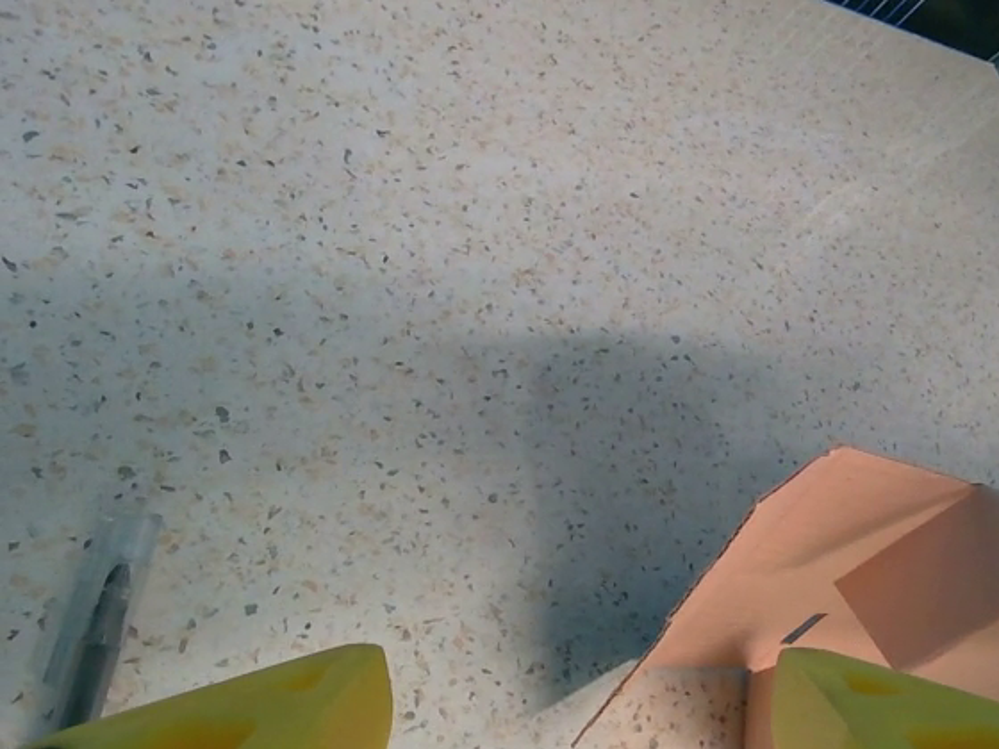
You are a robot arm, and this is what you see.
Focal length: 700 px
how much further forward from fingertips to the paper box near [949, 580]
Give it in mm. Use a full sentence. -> The remaining forward travel before the fingers are even with the paper box near [949, 580] is 68 millimetres.
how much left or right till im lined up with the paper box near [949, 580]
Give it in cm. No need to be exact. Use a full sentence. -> Lining my fingers up with the paper box near [949, 580] takes a sideways move of 9 centimetres right.
